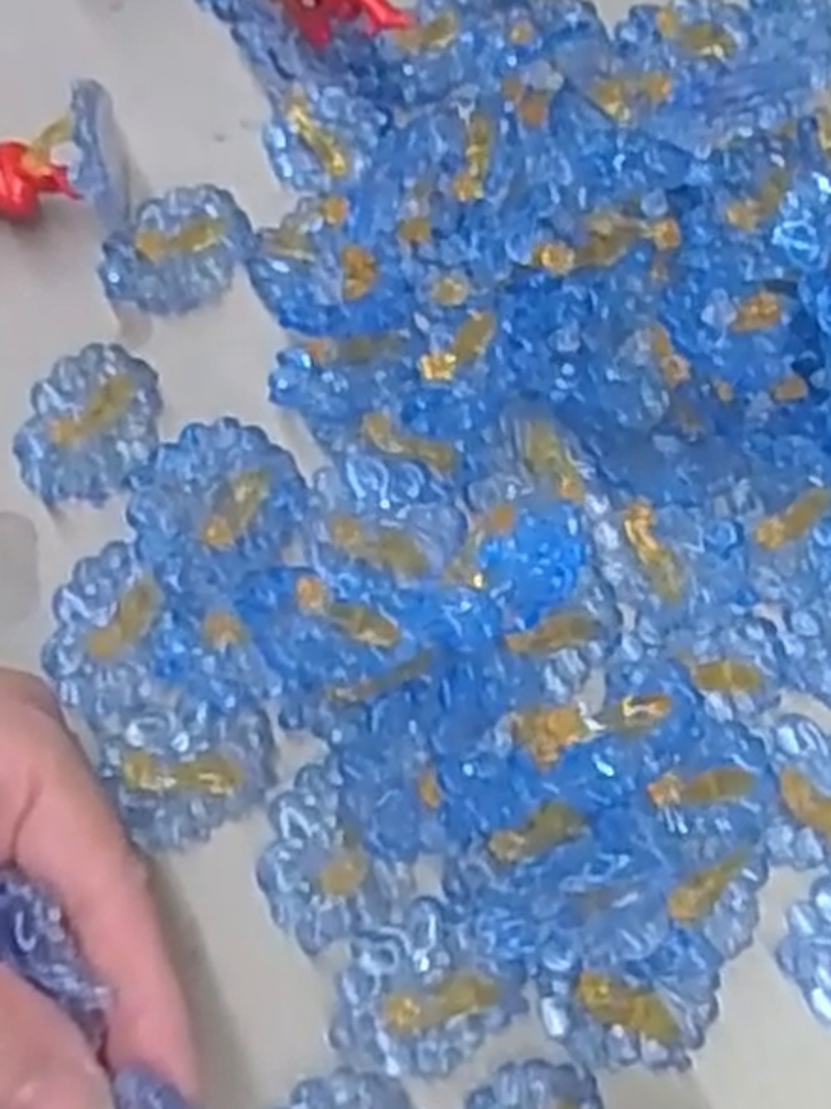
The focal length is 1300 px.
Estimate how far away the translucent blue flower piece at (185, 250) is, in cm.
31.4
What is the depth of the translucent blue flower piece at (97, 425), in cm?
29.8
